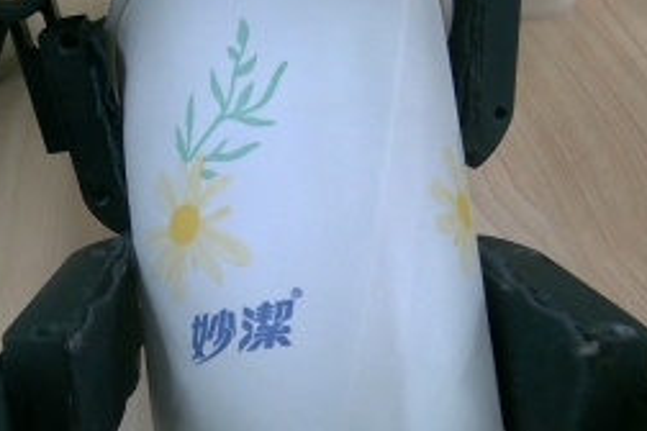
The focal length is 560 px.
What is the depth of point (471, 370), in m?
0.074
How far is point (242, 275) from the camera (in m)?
0.071
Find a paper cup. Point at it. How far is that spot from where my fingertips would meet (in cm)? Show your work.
Where the fingertips would meet: at (299, 288), depth ≈ 11.2 cm
Paper cup: at (322, 370), depth ≈ 6.9 cm
Ahead = object depth − fingertip depth = 6.9 − 11.2 = -4.3 cm
Right of the fingertips ≈ -0.1 cm
Down from the fingertips ≈ 0.7 cm
Distance = √(ahead² + right² + down²) = √((-4.3)² + (-0.1)² + 0.7²) = 4.4 cm
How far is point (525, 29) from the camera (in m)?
0.287
